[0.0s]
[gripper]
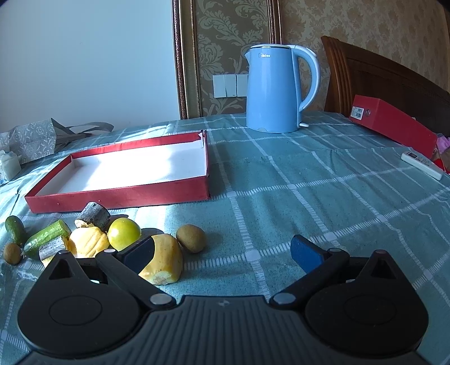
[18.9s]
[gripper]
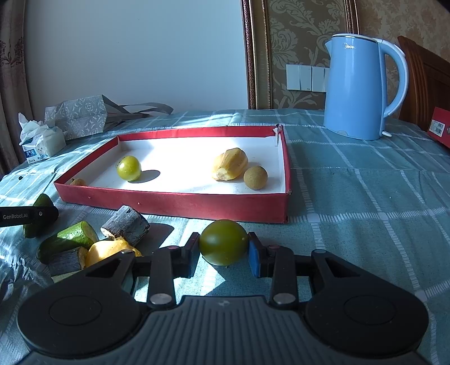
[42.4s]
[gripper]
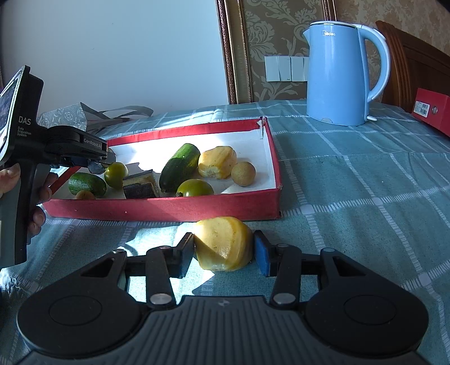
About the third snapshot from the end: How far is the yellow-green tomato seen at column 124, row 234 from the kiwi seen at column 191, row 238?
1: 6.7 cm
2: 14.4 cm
1

